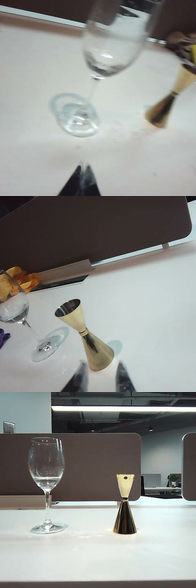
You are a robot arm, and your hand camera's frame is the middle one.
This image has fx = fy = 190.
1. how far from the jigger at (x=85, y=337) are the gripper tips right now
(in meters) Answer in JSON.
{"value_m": 0.227}
